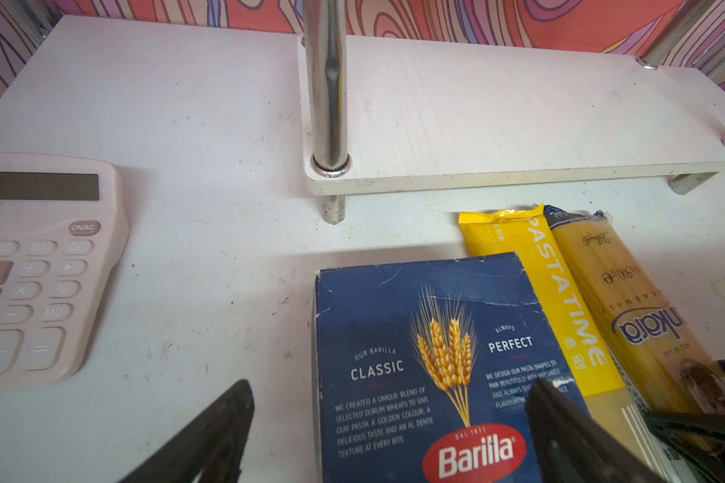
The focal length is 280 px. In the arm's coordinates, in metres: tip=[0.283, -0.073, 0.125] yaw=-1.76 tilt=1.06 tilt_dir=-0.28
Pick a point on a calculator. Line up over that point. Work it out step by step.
Calculator: at (64, 253)
Where the gripper would land: (370, 410)
Error right in the image ≈ -0.210 m
Error up in the image ≈ 0.090 m
Image right, in the arm's axes = (cos(yaw), sin(yaw)) = (cos(-1.76), sin(-1.76)) = (-0.188, -0.982)
Image up, in the arm's axes = (-sin(yaw), cos(yaw)) = (0.982, -0.188)
Move = error right · image right + error up · image up = -0.210 · (-0.188, -0.982) + 0.090 · (0.982, -0.188) = (0.128, 0.189) m
New position = tip + move = (0.283, -0.073) + (0.128, 0.189) = (0.411, 0.116) m
Distance to move = √(0.128² + 0.189²) = 0.228 m
Lined up before the move (within 0.02 m)? 0.228 ≥ 0.02, so no
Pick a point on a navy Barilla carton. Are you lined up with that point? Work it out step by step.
Navy Barilla carton: at (436, 343)
Where the gripper would land: (370, 410)
Error right in the image ≈ 0.036 m
Error up in the image ≈ 0.029 m
Image right, in the arm's axes = (cos(yaw), sin(yaw)) = (cos(-1.76), sin(-1.76)) = (-0.188, -0.982)
Image up, in the arm's axes = (-sin(yaw), cos(yaw)) = (0.982, -0.188)
Move = error right · image right + error up · image up = 0.036 · (-0.188, -0.982) + 0.029 · (0.982, -0.188) = (0.022, -0.041) m
New position = tip + move = (0.283, -0.073) + (0.022, -0.041) = (0.305, -0.114) m
Distance to move = √(0.022² + (-0.041)²) = 0.047 m
Lined up (within 0.02 m)? 0.047 ≥ 0.02, so no
